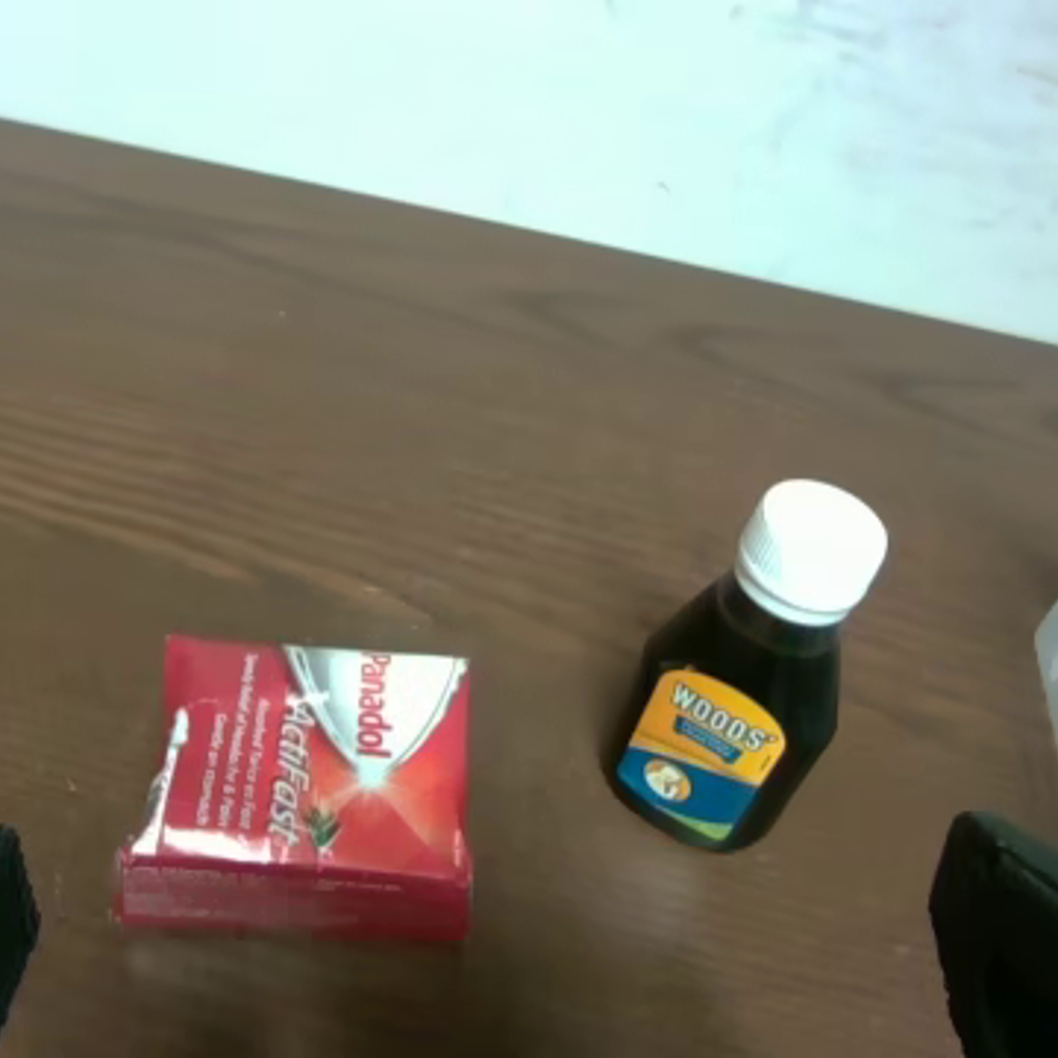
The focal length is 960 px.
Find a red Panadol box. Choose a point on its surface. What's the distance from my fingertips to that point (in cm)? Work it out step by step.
Where the fingertips would meet: pixel (449, 870), depth ≈ 9.5 cm
Red Panadol box: pixel (301, 792), depth ≈ 23.6 cm
Forward = object depth - fingertip depth = 23.6 - 9.5 = 14.1 cm
Right of the fingertips ≈ -3.8 cm
Down from the fingertips ≈ 3.0 cm
Distance = √(forward² + right² + down²) = √(14.1² + (-3.8)² + 3.0²) = 14.9 cm
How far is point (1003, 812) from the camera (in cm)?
30.7
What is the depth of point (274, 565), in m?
0.34
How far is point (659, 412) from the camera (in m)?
0.46
